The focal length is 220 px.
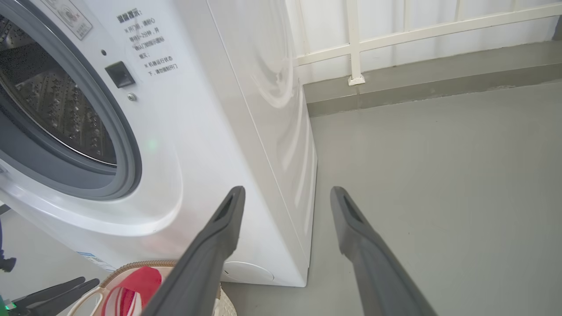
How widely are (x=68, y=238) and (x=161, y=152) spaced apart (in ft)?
1.409

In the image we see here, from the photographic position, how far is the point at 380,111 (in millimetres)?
833

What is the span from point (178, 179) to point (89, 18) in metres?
0.177

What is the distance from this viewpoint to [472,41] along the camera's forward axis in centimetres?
88.0

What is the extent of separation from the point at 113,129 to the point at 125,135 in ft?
0.043

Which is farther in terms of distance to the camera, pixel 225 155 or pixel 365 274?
pixel 225 155

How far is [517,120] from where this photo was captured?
0.597 meters

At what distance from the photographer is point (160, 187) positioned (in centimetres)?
31.0

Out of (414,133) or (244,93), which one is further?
(414,133)

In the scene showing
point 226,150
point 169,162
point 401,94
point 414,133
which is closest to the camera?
point 226,150

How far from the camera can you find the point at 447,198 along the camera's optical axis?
48.3cm

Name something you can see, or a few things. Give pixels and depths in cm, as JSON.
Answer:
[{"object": "basket", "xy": [131, 266], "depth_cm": 43.4}, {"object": "white railing", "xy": [356, 39], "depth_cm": 83.9}]

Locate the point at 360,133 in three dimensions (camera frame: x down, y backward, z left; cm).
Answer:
(-8.5, -76.7, -29.4)

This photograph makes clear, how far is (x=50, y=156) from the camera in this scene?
376mm

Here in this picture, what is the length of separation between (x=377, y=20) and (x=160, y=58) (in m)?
0.966

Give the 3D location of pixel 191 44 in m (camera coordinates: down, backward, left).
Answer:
(-0.087, -0.165, 0.066)

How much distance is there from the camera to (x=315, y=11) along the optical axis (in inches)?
33.05

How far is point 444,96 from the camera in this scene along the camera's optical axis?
2.617 ft
